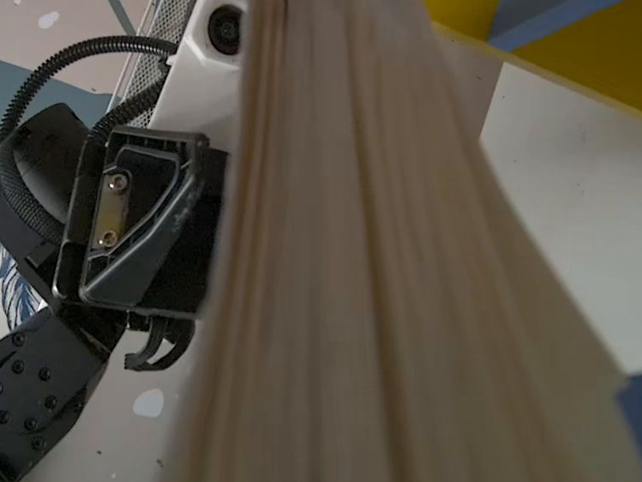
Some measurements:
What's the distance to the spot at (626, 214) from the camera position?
It's 37.1 centimeters away.

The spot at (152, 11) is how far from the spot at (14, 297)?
33.0 centimeters or so.

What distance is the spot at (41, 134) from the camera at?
About 29.4 centimeters from the camera.

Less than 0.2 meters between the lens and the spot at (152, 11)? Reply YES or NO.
NO

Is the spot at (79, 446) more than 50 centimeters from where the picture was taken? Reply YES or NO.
YES

